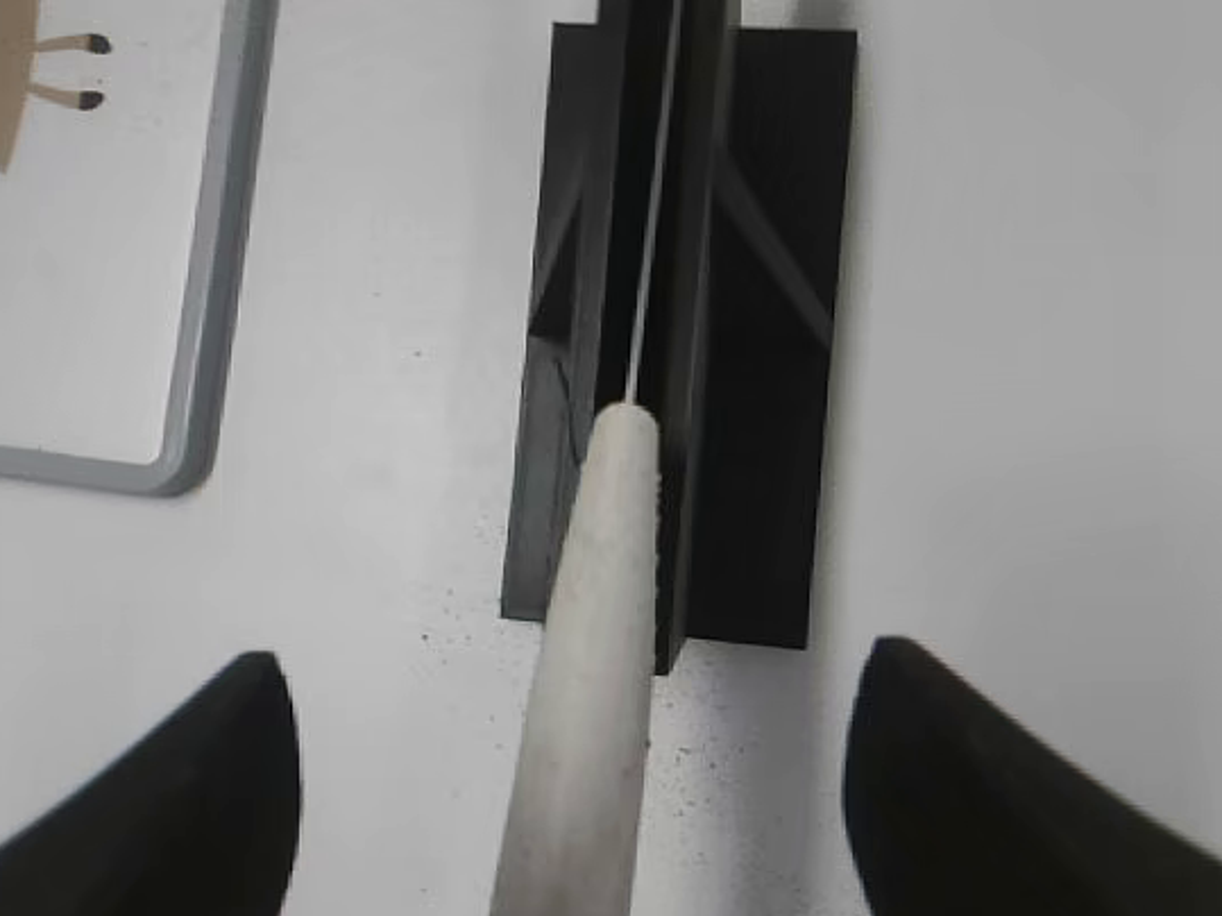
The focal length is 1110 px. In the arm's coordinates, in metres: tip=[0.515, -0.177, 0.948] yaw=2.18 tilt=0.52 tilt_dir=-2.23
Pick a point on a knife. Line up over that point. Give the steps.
Knife: at (579, 751)
Spot straight below the gripper: (602, 712)
Gap right in the image ≈ -0.003 m
Gap up in the image ≈ -0.005 m
Image right, in the arm's axes = (cos(yaw), sin(yaw)) = (cos(2.18), sin(2.18)) = (-0.572, 0.820)
Image up, in the arm's axes = (-sin(yaw), cos(yaw)) = (-0.820, -0.572)
Move = gap right × image right + gap up × image up = -0.003 × (-0.572, 0.820) + (-0.005) × (-0.820, -0.572) = (0.006, 0.000) m
Target = tip + move = (0.515, -0.177) + (0.006, 0.000) = (0.521, -0.177) m
Distance to move = √(0.006² + 0.000²) = 0.006 m
Lined up before the move (within 0.02 m)? 0.006 < 0.02, so yes
